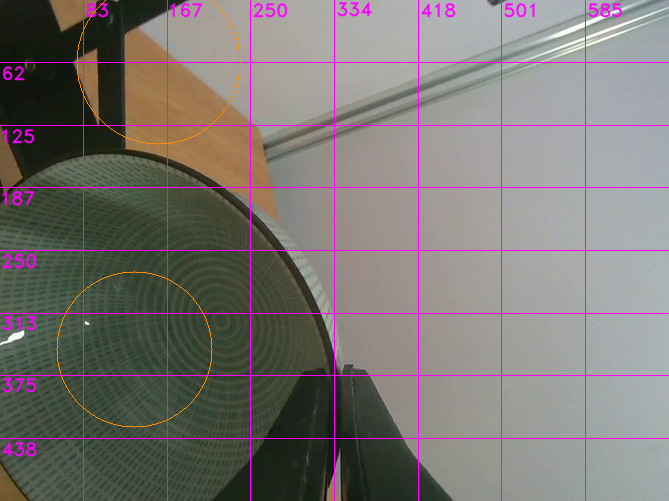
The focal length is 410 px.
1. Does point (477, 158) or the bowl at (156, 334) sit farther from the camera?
point (477, 158)
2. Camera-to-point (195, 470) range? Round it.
13 centimetres
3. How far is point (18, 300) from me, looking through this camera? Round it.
12 centimetres
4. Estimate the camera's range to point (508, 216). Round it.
50 centimetres
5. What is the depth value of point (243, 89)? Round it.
47 centimetres
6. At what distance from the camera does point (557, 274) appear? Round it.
48 centimetres
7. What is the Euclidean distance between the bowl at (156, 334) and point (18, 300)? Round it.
4 centimetres
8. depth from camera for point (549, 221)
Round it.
49 centimetres
